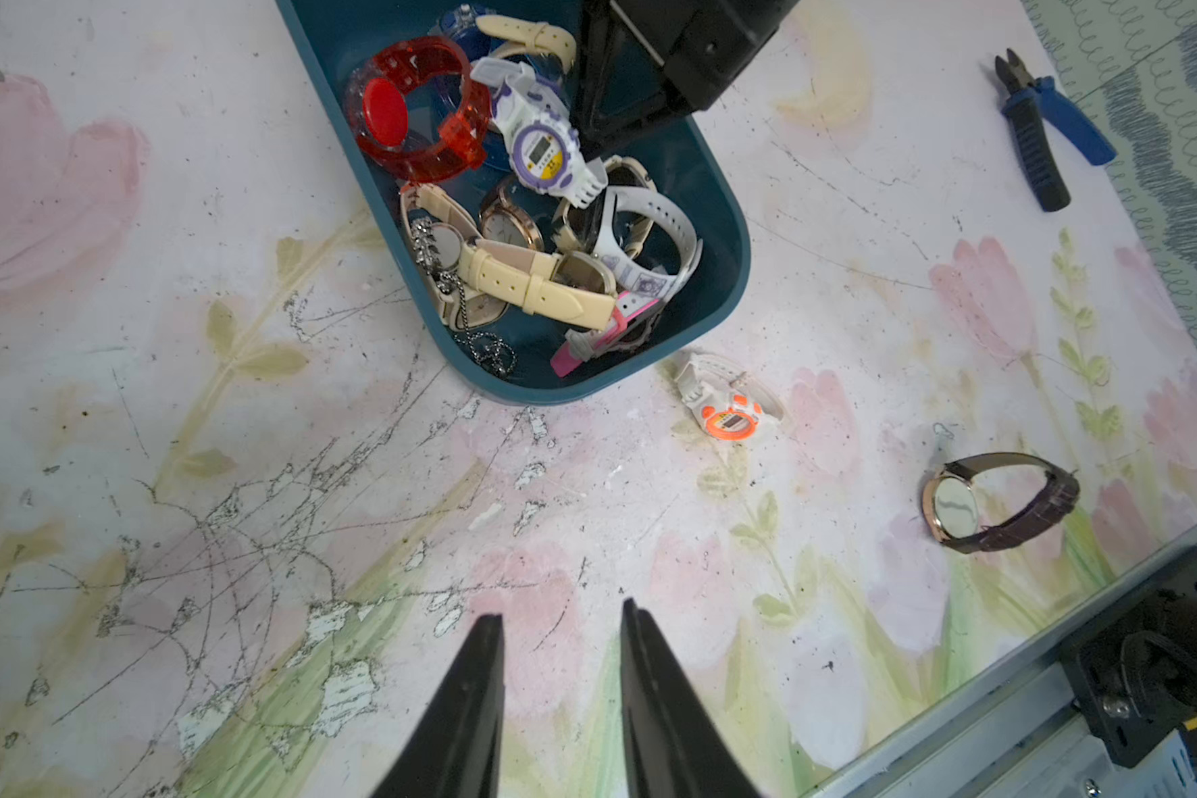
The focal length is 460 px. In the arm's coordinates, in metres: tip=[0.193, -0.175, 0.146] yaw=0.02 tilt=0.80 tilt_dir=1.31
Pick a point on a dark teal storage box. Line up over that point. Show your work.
Dark teal storage box: pixel (345, 22)
Going straight down, the gripper lands at: (488, 576)
Gap right in the picture: about -0.090 m
Gap up in the picture: about 0.262 m
Picture right, in the arm's axes = (cos(yaw), sin(yaw)) = (cos(0.02), sin(0.02)) = (1.000, 0.020)
Picture up, in the arm's axes = (-sin(yaw), cos(yaw)) = (-0.020, 1.000)
Move = gap right * picture right + gap up * picture up = -0.090 * (1.000, 0.020) + 0.262 * (-0.020, 1.000) = (-0.095, 0.260) m
Target = tip + move = (0.193, -0.175) + (-0.095, 0.260) = (0.098, 0.085) m
Length of the move = sqrt((-0.095)^2 + 0.260^2) = 0.277 m
Lined up already (within 0.02 m)? 0.277 >= 0.02, so no
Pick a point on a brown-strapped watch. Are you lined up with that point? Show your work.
Brown-strapped watch: pixel (948, 501)
Going straight down, the gripper lands at: (488, 576)
Gap right in the picture: about 0.309 m
Gap up in the picture: about 0.035 m
Picture right, in the arm's axes = (cos(yaw), sin(yaw)) = (cos(0.02), sin(0.02)) = (1.000, 0.020)
Picture up, in the arm's axes = (-sin(yaw), cos(yaw)) = (-0.020, 1.000)
Move = gap right * picture right + gap up * picture up = 0.309 * (1.000, 0.020) + 0.035 * (-0.020, 1.000) = (0.308, 0.041) m
Target = tip + move = (0.193, -0.175) + (0.308, 0.041) = (0.501, -0.134) m
Length of the move = sqrt(0.308^2 + 0.041^2) = 0.311 m
Lined up (within 0.02 m)? 0.311 >= 0.02, so no
